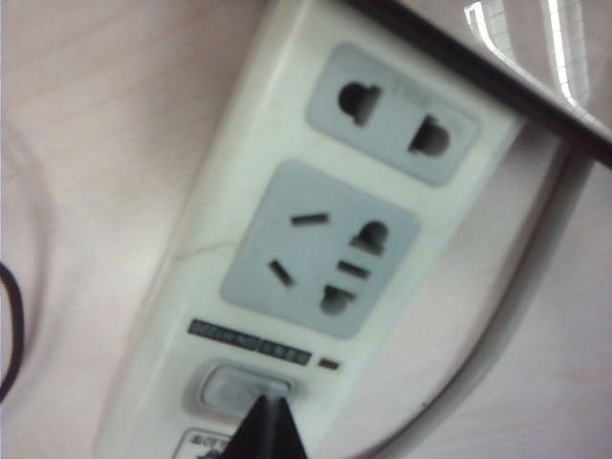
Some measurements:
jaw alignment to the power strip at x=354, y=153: Right 17 millimetres, up 51 millimetres
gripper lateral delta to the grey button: Left 10 millimetres
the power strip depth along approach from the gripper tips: 18 millimetres
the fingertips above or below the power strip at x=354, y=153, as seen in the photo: Below
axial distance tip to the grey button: 7 millimetres
